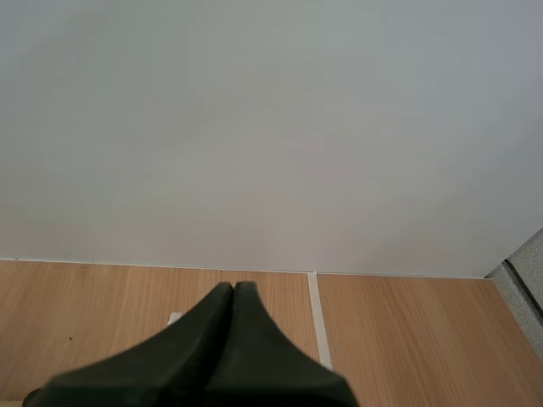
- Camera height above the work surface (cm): 35.8
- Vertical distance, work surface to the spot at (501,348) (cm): 0.0
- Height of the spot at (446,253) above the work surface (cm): 5.4
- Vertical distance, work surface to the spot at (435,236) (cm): 8.6
